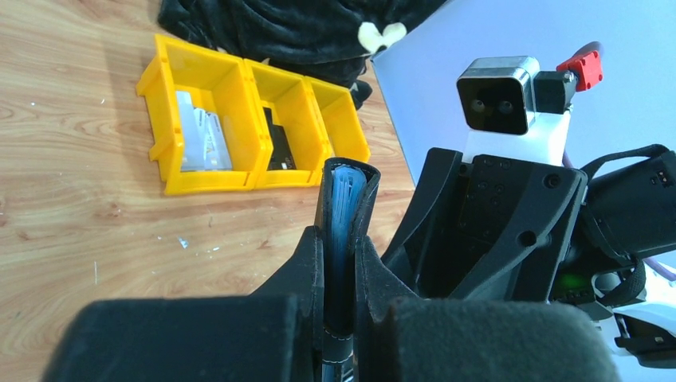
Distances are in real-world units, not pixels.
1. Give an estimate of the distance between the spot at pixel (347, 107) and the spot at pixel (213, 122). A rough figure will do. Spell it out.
Twenty-six centimetres
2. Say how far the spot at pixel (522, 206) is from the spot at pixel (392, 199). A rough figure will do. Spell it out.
Sixty-two centimetres
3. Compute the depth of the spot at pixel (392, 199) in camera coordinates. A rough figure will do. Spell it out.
Eighty centimetres
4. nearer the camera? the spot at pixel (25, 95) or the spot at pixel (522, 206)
The spot at pixel (522, 206)
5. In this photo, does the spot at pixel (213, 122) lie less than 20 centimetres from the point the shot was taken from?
Nope
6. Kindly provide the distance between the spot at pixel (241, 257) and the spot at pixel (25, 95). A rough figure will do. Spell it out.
Twenty-nine centimetres
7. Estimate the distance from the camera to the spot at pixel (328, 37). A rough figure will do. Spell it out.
Fifty-three centimetres
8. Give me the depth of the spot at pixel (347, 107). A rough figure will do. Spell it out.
Sixty-six centimetres
